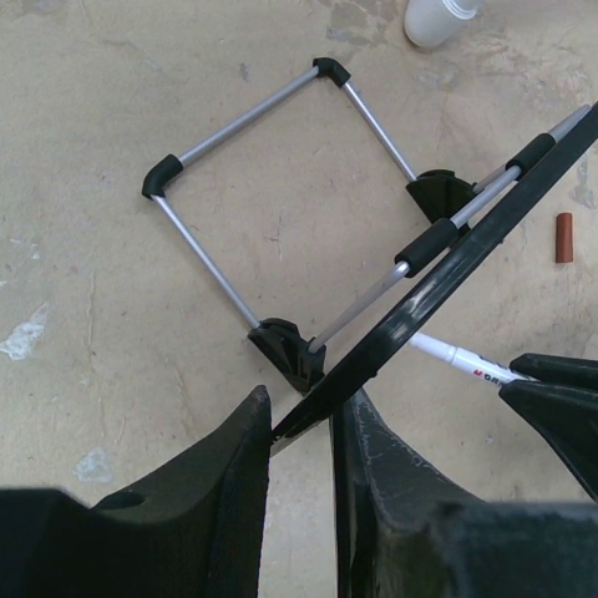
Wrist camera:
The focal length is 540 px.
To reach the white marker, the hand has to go right.
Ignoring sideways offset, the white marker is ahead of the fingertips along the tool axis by 6.0cm.
